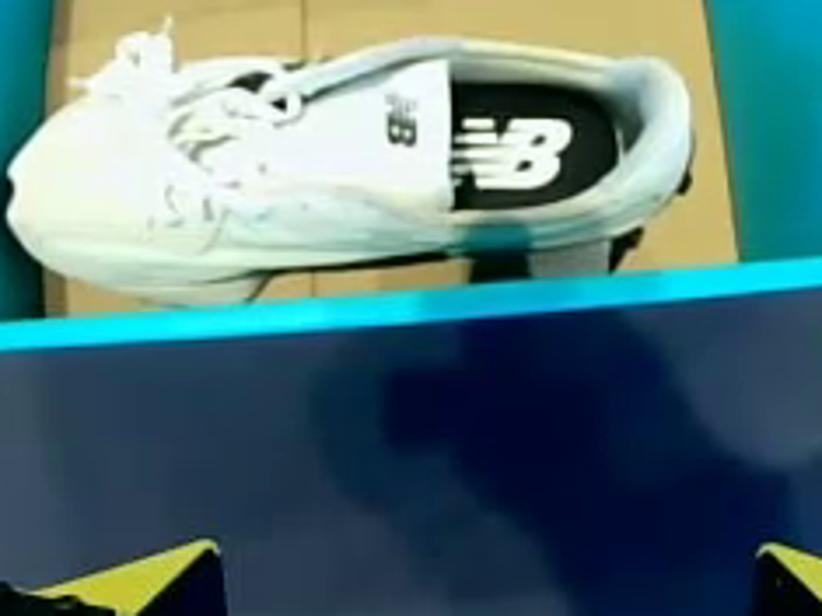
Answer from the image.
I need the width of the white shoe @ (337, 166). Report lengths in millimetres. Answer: 75mm
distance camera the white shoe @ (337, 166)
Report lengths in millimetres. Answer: 243mm
